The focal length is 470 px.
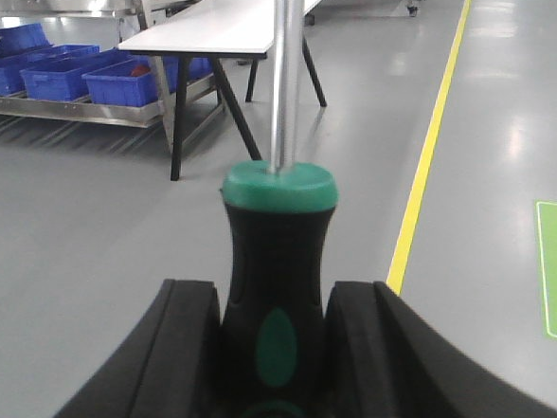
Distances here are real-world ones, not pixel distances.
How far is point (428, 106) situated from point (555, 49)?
4.596 feet

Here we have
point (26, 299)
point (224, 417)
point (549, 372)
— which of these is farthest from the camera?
point (26, 299)

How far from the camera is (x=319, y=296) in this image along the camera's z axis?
15.6 cm

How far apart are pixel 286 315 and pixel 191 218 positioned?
6.625 feet

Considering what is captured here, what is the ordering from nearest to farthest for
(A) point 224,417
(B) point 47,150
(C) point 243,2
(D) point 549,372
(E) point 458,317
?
(A) point 224,417 < (D) point 549,372 < (E) point 458,317 < (C) point 243,2 < (B) point 47,150

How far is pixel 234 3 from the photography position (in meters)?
2.37

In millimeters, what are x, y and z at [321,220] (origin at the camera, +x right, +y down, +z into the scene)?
(9, 2, 96)

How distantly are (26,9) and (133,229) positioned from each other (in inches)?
45.12

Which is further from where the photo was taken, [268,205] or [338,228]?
[338,228]

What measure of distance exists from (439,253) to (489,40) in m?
2.64

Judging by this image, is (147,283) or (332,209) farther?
(147,283)

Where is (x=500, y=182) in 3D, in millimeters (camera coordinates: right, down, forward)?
(991, -120, 2111)

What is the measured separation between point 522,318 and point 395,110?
1.60 m

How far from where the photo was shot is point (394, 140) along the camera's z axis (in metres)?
2.50

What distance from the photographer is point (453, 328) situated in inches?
58.77

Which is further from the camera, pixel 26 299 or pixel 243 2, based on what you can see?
pixel 243 2

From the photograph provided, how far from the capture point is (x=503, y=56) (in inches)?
132.49

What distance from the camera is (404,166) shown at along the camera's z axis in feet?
7.47

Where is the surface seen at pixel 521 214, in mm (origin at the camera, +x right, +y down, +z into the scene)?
(982, 22, 1919)

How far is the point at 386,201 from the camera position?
205.4 centimetres

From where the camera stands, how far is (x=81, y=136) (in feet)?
9.41

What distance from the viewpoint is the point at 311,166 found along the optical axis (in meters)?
0.11

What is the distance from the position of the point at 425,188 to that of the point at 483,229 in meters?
0.34
